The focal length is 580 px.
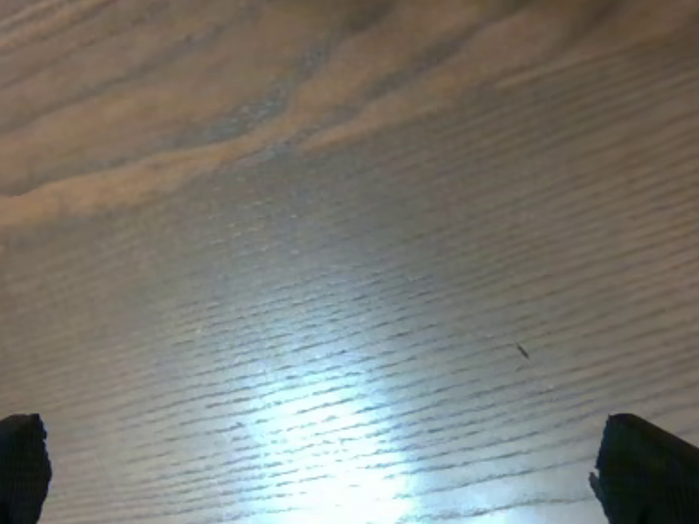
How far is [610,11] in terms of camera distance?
0.649ft

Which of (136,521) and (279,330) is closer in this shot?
(279,330)

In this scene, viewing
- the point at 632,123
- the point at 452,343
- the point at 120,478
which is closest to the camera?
the point at 632,123

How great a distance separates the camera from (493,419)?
0.771 ft

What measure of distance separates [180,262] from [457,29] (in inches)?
5.47

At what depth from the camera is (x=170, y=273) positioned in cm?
23.7

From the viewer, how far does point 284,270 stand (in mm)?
231

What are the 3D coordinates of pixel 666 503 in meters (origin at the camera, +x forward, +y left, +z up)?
(0.080, -0.043, -0.033)

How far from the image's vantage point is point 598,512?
0.24 m

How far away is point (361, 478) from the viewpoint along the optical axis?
0.813 ft

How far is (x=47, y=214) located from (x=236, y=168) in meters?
0.09

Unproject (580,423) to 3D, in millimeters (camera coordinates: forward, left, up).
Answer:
(231, -90, -63)

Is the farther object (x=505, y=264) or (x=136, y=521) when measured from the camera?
(x=136, y=521)

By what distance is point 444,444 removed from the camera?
240 millimetres

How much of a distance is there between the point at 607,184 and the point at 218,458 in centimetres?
19.4

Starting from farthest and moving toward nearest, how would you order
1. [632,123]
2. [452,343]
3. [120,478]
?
1. [120,478]
2. [452,343]
3. [632,123]

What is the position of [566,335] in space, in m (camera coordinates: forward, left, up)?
(0.224, -0.082, -0.028)

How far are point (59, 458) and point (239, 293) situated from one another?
0.408 ft

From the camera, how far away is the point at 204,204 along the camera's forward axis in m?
0.23

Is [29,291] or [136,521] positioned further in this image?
[136,521]

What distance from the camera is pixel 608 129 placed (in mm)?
206

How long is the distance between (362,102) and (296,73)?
0.088ft

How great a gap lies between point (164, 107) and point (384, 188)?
91 millimetres
